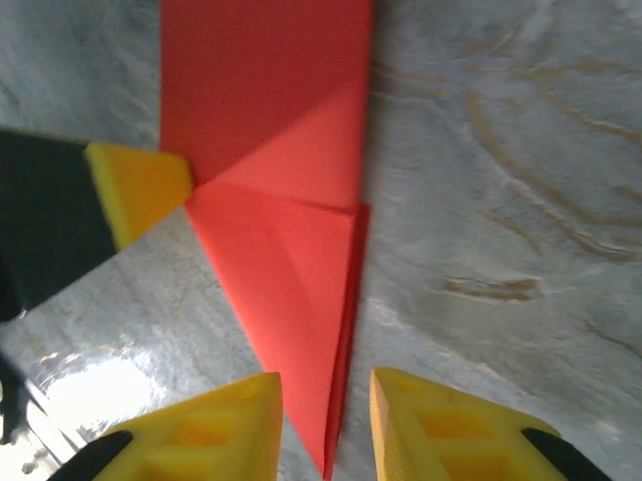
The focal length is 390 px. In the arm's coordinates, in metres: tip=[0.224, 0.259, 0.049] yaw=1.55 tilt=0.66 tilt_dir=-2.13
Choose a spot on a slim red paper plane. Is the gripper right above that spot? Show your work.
Slim red paper plane: pixel (266, 77)
Where the gripper would land: (387, 342)
Gap right in the image ≈ -0.041 m
Gap up in the image ≈ 0.085 m
Image right, in the arm's axes = (cos(yaw), sin(yaw)) = (cos(1.55), sin(1.55)) = (0.021, 1.000)
Image up, in the arm's axes = (-sin(yaw), cos(yaw)) = (-1.000, 0.021)
Move = gap right * image right + gap up * image up = -0.041 * (0.021, 1.000) + 0.085 * (-1.000, 0.021) = (-0.086, -0.039) m
Target = tip + move = (0.224, 0.259) + (-0.086, -0.039) = (0.138, 0.220) m
Length of the move = sqrt((-0.086)^2 + (-0.039)^2) = 0.094 m
Lined up (within 0.02 m)? 0.094 >= 0.02, so no
